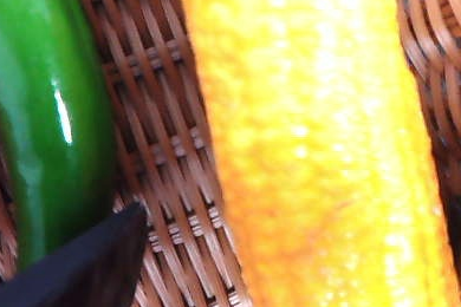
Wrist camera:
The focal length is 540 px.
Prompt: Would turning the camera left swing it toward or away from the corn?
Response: away from

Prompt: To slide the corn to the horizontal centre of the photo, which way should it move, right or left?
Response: left

